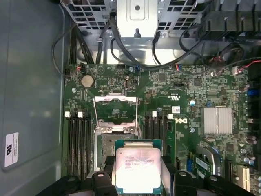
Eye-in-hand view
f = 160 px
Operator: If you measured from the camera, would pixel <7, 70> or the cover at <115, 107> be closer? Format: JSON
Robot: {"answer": "pixel <7, 70>"}
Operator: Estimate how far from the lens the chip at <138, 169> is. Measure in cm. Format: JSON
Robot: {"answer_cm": 15.3}
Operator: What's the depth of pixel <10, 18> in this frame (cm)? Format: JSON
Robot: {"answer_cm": 14.4}
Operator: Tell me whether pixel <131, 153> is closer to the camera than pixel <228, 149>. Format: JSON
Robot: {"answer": true}
